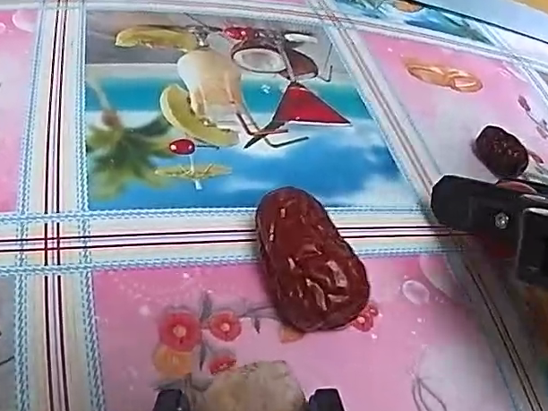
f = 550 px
Q: What's the range from the camera to the dark round fruit near (498, 149), in metres? Tell me briefly.
A: About 0.228 m from the camera.
Q: How long is the red date near (319, 286), as best you can tell, in metres? Answer in a sentence.
A: I'd guess 0.044 m.
Q: How far apart, point to point, are the dark round fruit near (498, 149) and the red date near (319, 286), in metres? Tell me briefly.
A: Somewhere around 0.138 m.
Q: Distance of the red date near (319, 286) from the lens, in metres? Answer in a sentence.
A: That's 0.145 m.
Q: Could you tell me whether the red date near (319, 286) would fit into a gap 0.04 m wide?
A: yes
